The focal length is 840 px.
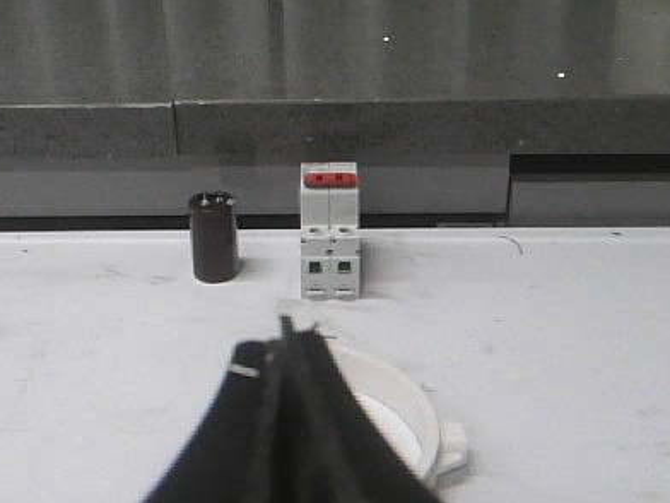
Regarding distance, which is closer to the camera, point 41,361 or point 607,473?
point 607,473

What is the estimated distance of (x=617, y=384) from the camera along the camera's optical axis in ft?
1.463

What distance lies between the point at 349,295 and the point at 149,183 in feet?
0.582

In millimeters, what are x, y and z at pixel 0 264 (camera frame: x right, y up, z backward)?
(-223, -9, -551)

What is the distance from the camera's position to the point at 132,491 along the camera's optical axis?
1.232 feet

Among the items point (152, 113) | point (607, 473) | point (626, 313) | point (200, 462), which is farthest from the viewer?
point (152, 113)

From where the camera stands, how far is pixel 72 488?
0.377 metres

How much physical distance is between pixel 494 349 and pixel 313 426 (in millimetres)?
393

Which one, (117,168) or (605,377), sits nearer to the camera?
(605,377)

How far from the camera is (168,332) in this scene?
483 millimetres

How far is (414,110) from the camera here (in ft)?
1.814

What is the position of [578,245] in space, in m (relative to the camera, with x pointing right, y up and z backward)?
(0.160, 0.005, -0.575)

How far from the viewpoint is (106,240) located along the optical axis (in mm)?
583

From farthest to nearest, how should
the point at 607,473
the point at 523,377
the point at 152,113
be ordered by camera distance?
the point at 152,113 → the point at 523,377 → the point at 607,473

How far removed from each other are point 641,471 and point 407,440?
101 millimetres

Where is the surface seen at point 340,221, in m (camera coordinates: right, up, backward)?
(0.004, 0.018, -0.504)

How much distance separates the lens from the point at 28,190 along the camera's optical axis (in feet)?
1.939

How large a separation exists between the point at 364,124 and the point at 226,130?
0.093m

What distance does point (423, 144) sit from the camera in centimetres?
56.6

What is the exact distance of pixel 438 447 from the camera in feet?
1.238

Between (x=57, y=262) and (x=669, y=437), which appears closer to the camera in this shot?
(x=669, y=437)

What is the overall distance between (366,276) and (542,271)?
0.361 feet

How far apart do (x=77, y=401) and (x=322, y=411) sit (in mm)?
365
